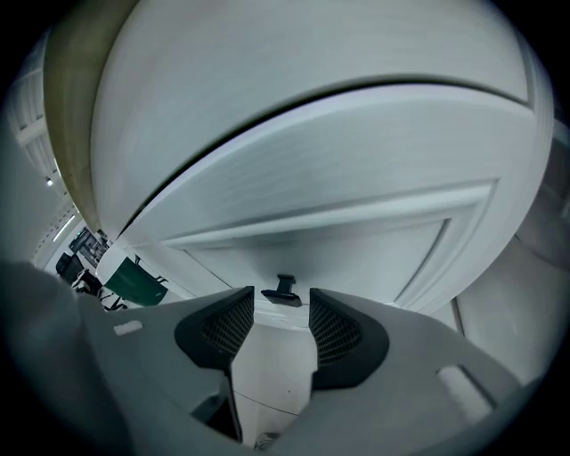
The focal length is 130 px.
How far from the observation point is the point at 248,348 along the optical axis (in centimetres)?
48.1

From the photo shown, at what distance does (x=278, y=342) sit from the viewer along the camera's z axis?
475mm

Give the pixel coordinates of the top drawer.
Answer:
(356, 236)

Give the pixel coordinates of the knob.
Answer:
[285, 289]
